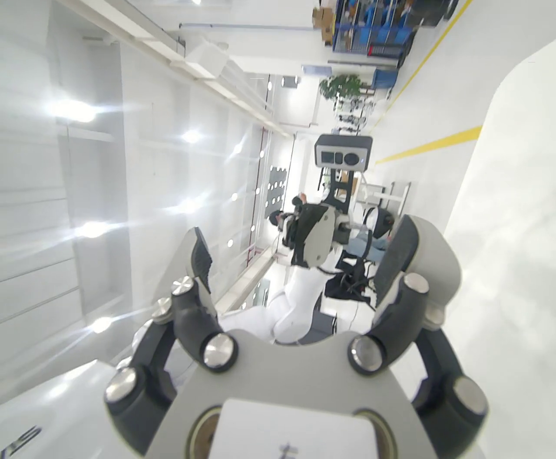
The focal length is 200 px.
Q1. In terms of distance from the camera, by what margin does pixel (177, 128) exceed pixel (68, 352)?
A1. Approximately 129 cm.

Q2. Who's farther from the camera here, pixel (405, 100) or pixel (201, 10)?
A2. Pixel (201, 10).

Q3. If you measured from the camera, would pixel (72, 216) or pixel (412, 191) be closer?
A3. Pixel (412, 191).

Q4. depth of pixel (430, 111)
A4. Approximately 238 cm.

